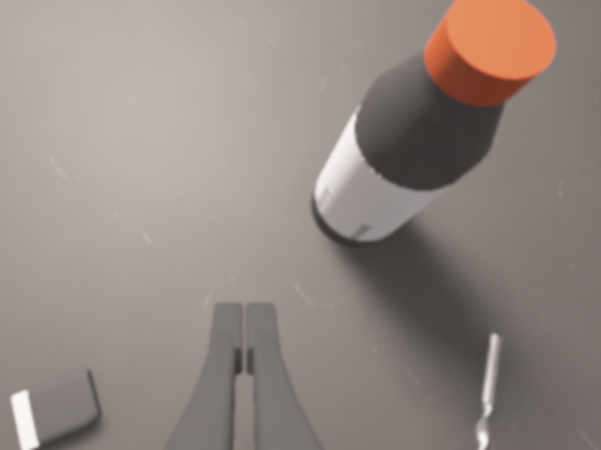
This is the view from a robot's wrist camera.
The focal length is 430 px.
1. How far should the hand move laterally to line up with the bottle at (430, 117)? Reply in plain English.
The side-to-side move that centers the gripper on the bottle at (430, 117) is 5.8 centimetres to the right.
2. Operator question: is the plug at (57, 409) to the gripper's left in this view? True or false?
True
3. how much do we shift the wrist sideways to center the fingers on the drill bit at (485, 410)
Reply in plain English.
Lining my fingers up with the drill bit at (485, 410) takes a sideways move of 11.7 centimetres to the right.
